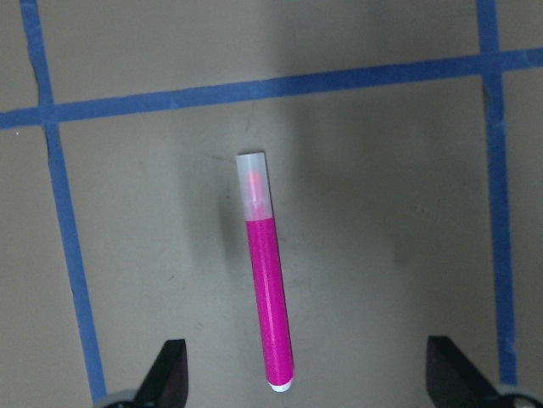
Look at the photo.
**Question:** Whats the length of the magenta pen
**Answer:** about 13.2 cm

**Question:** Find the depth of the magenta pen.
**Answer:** about 20.6 cm

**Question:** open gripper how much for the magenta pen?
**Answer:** about 1.6 cm

